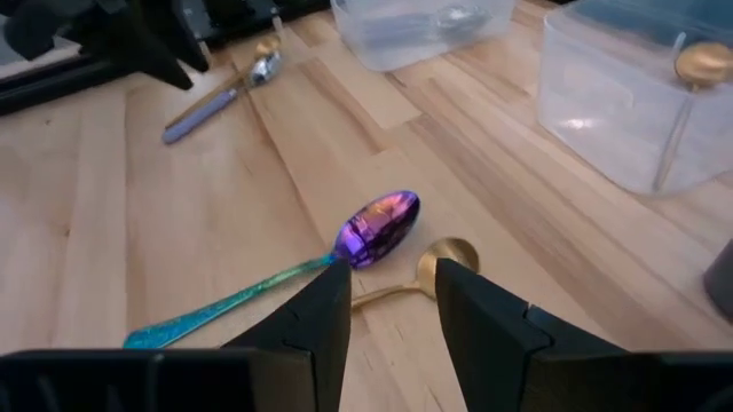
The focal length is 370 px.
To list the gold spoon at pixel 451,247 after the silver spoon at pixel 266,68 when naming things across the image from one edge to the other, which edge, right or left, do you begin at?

Left.

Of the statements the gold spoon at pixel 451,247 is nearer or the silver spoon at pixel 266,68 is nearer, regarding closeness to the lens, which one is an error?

The silver spoon is nearer.

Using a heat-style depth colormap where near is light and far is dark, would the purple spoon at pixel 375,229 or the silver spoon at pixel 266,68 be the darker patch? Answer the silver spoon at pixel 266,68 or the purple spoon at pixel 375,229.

The silver spoon.

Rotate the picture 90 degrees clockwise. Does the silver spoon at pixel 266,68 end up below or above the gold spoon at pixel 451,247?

Above.

